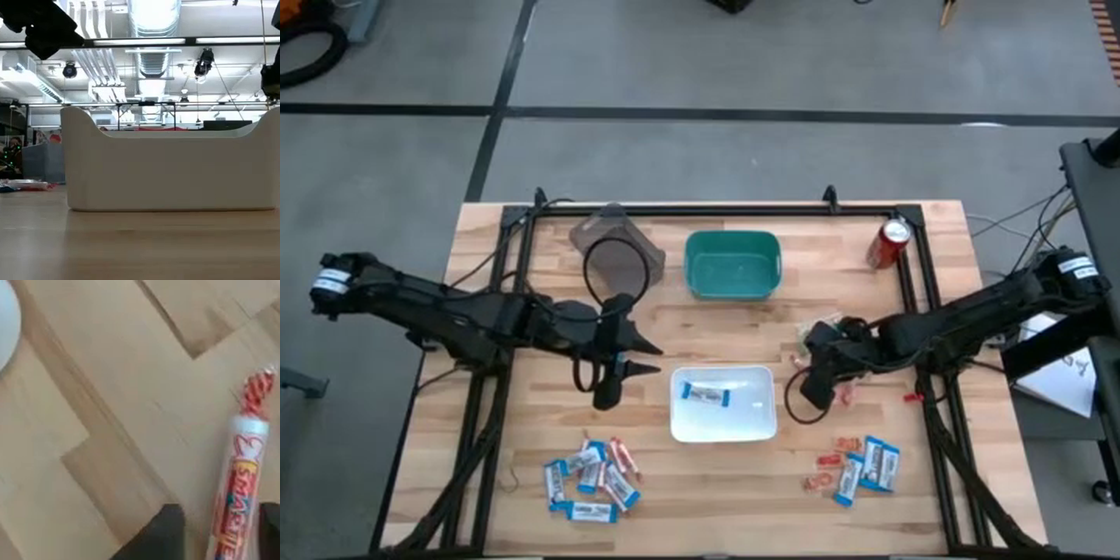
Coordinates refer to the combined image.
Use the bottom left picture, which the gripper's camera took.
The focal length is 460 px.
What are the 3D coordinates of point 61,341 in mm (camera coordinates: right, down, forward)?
(-28, -28, 171)

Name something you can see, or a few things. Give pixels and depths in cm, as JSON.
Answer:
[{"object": "slim pinkish-white stick", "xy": [237, 531], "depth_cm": 13.6}]

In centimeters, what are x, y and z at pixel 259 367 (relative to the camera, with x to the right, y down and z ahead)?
(4.1, -1.8, 15.3)

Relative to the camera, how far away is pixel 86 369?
16.7 cm

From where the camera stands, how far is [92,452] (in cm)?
16.2

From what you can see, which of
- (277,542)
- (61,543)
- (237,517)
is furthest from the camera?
(61,543)

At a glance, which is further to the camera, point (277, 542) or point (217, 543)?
point (217, 543)

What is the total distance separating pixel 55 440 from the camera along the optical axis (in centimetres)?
16.5

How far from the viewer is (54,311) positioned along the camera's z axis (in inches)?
6.81

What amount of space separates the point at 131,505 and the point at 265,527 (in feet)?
0.21

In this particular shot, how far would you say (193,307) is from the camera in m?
0.16

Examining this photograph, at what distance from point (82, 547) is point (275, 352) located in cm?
9.3

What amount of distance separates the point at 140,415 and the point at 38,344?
1.82 inches

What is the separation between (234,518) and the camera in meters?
0.14

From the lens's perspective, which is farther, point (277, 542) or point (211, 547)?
point (211, 547)

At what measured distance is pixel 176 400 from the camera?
15.8cm

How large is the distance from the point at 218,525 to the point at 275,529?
50 millimetres

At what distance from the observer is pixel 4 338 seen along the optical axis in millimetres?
162
